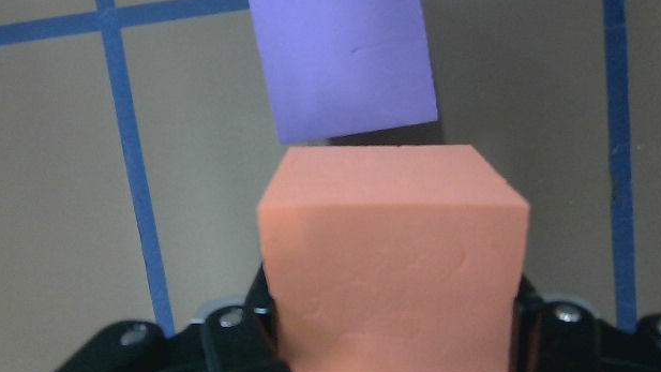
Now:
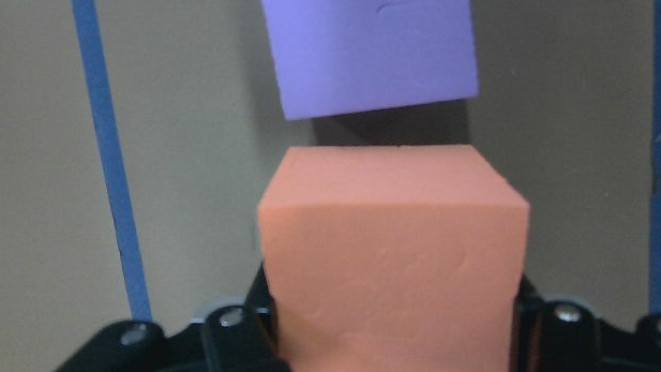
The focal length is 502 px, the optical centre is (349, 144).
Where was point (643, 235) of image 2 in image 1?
[608, 238]
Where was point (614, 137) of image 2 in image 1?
[576, 151]
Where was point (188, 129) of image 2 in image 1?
[202, 152]
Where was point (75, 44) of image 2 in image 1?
[107, 82]
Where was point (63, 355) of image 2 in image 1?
hidden
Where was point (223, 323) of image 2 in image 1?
on the gripper
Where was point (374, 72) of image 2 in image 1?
[351, 102]
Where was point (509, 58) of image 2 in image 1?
[479, 84]
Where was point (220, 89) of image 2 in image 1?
[229, 117]
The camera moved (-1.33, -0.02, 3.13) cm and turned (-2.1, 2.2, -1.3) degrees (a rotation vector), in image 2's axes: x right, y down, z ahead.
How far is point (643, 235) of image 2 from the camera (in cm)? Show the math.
In image 1: (608, 238)
Lens distortion: small
Without the rotation = (608, 238) rotated by (2.1, -2.2, 1.3) degrees = (581, 223)
Shift in x = 581 − 643 = -62 px
Pixels from centre = 581 − 349 = 232 px
Depth = (focal length × move right − pixels from centre × move ahead) ÷ shift = (502 × (-1.33) − 232 × 3.13) ÷ (-62) = (-667.66 − 726.16) ÷ (-62) = -1393.82 ÷ (-62) = 22.5 cm
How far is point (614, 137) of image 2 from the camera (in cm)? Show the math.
In image 1: (576, 151)
Lens distortion: small
Without the rotation = (576, 151) rotated by (2.1, -2.2, 1.3) degrees = (553, 137)
Shift in x = 553 − 614 = -61 px
Pixels from centre = 553 − 349 = 204 px
Depth = (focal length × move right − pixels from centre × move ahead) ÷ shift = (502 × (-1.33) − 204 × 3.13) ÷ (-61) = (-667.66 − 638.52) ÷ (-61) = -1306.18 ÷ (-61) = 21.4 cm
